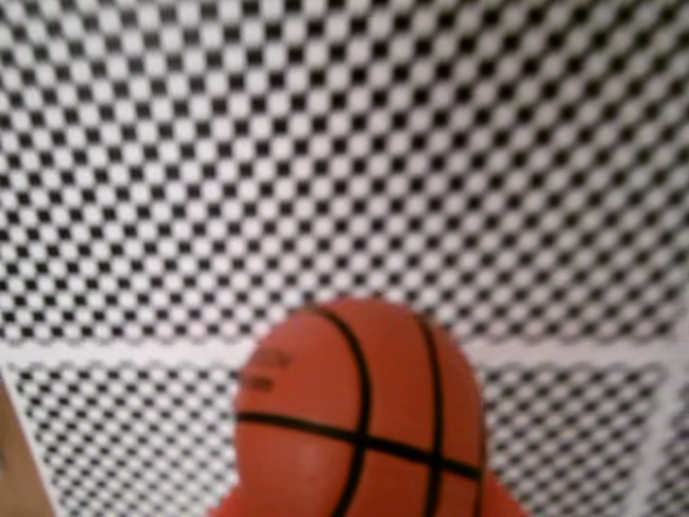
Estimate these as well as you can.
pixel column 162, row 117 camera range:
12.5 centimetres.
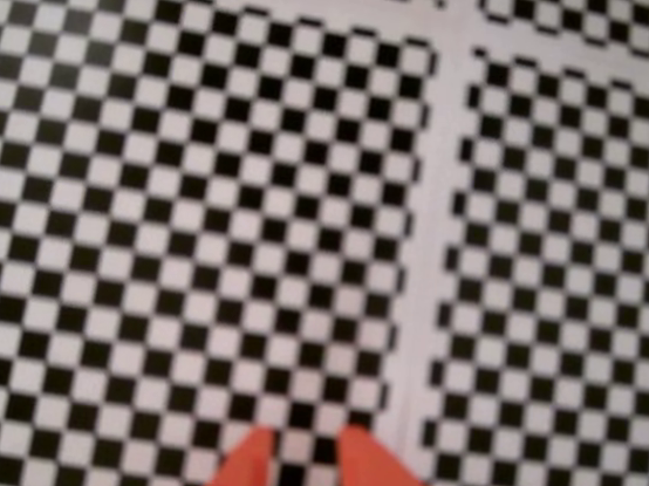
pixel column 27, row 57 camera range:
8.6 centimetres.
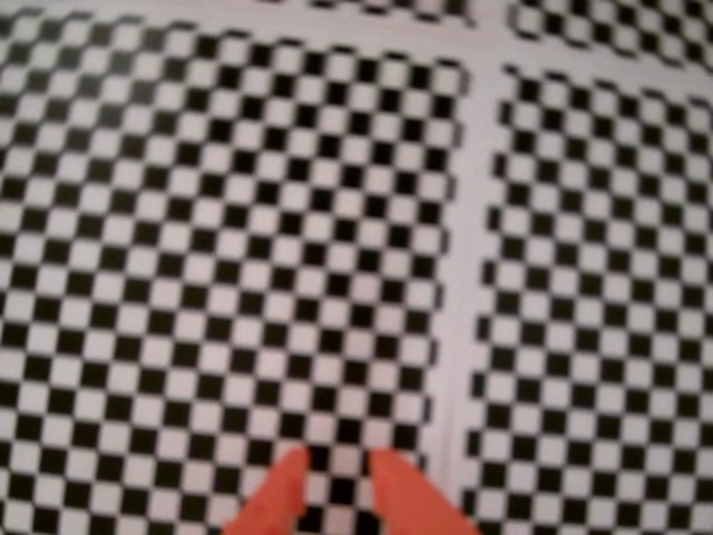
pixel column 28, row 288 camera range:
8.5 centimetres.
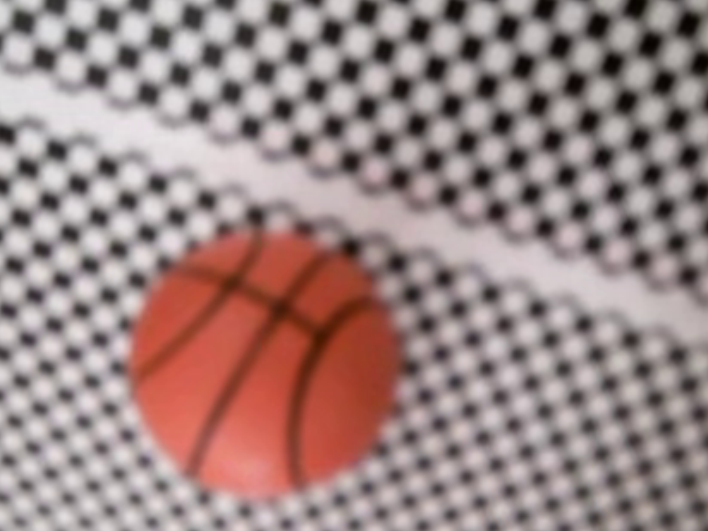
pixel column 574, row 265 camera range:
15.8 centimetres.
